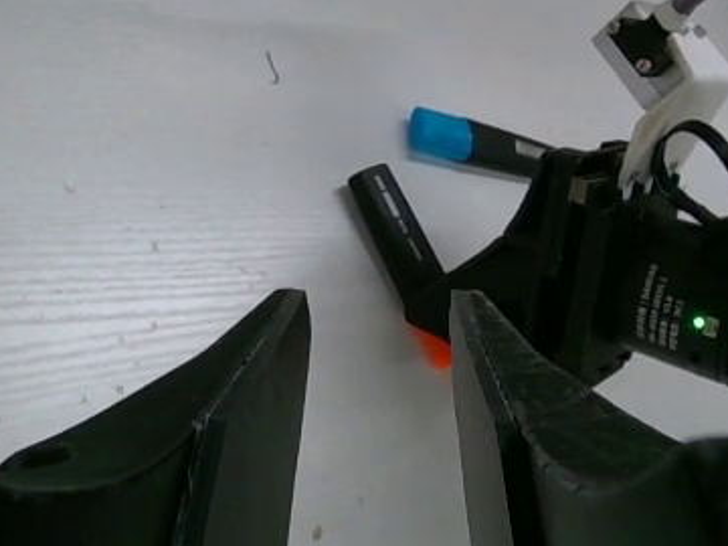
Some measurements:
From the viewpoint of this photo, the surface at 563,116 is 20.2 in away.
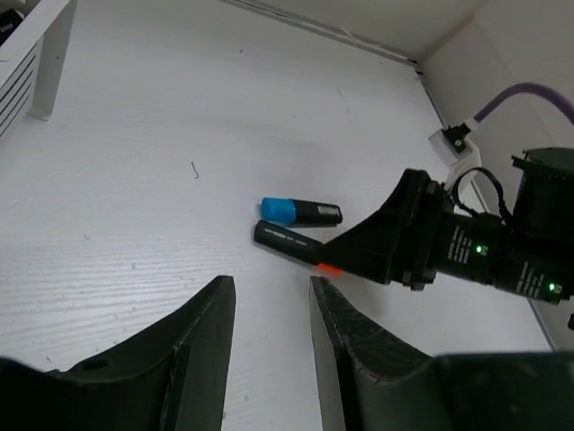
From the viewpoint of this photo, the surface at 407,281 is 14.5 in away.
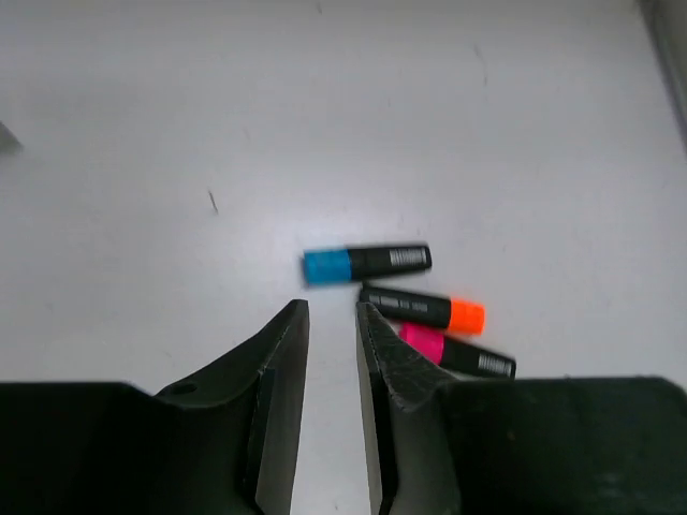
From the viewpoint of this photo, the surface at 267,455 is 3.2 in away.
